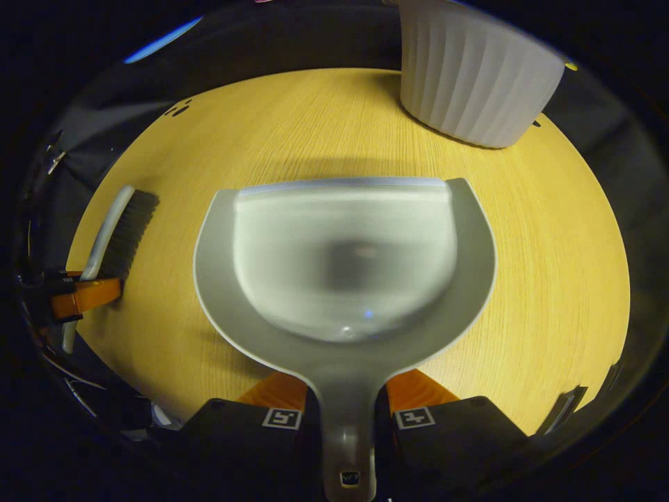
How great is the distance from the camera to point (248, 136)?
24.3cm

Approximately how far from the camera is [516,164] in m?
0.198

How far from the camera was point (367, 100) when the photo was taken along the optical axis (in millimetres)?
257

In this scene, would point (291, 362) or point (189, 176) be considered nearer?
point (291, 362)

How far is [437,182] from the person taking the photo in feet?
0.504

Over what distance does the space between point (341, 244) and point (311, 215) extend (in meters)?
0.035

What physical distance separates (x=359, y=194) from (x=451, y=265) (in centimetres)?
8.9

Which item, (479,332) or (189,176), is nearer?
(479,332)

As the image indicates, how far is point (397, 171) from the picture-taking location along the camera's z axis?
0.201 metres

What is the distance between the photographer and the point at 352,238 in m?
0.160

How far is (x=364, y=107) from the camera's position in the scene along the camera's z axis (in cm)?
25.0

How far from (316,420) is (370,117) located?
32.9cm

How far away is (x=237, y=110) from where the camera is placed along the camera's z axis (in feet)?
0.915

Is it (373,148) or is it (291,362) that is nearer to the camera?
(291,362)

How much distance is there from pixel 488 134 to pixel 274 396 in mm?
330

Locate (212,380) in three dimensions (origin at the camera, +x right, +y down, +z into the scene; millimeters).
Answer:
(-109, 126, 141)

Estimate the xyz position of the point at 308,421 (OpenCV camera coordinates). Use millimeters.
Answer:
(-12, 77, 64)

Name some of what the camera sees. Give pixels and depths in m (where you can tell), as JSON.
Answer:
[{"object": "desktop", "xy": [561, 244]}, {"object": "garbage bin", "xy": [474, 84]}, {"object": "dustpan", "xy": [345, 258], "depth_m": 0.157}]
